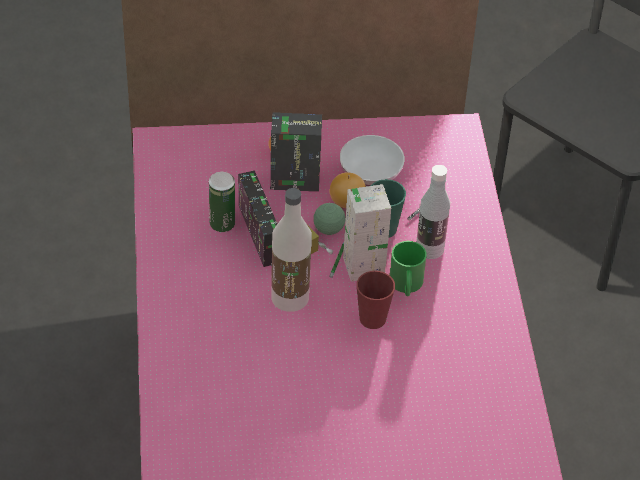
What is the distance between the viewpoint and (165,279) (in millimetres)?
3308

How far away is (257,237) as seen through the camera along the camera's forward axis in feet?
10.934

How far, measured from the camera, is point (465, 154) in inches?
140.88

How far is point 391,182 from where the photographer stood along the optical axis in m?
3.366

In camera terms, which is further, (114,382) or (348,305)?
(114,382)

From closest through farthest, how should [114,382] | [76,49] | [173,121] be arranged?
[173,121]
[114,382]
[76,49]

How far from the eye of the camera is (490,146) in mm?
4842

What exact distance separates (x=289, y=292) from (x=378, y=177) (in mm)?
424

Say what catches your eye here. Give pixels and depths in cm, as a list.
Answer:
- ball [329,218]: 335.7 cm

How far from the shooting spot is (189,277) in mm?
3314

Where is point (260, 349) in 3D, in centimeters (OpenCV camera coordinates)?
(-11.6, 21.4, 319.6)

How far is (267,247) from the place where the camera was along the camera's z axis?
3297 mm

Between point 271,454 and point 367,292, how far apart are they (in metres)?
0.403

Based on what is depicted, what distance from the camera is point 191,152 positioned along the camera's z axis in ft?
11.662

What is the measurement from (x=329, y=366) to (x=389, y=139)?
1.994ft

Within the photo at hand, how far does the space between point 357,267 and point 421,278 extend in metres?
0.131

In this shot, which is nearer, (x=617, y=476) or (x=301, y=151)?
(x=301, y=151)

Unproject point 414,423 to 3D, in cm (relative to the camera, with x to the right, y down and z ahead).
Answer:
(17.9, 34.7, 308.9)
